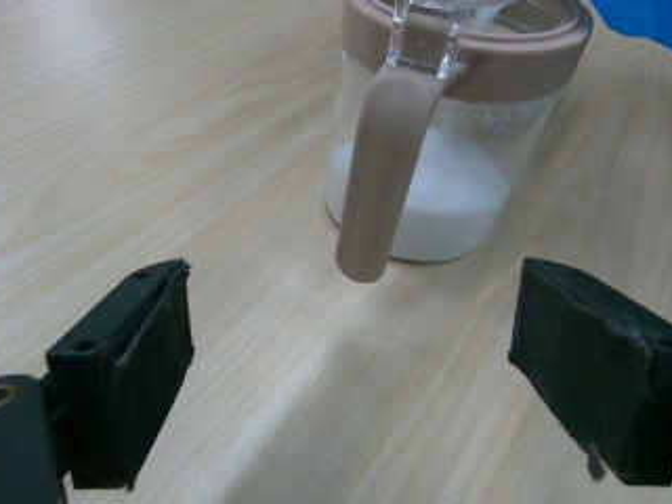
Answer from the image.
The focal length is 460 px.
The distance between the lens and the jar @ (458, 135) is 149 mm.
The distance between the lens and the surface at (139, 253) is 183 mm.
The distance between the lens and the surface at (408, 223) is 176 mm.
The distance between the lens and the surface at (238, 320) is 167 mm.
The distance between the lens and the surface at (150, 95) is 263 mm.
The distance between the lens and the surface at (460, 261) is 198 mm.
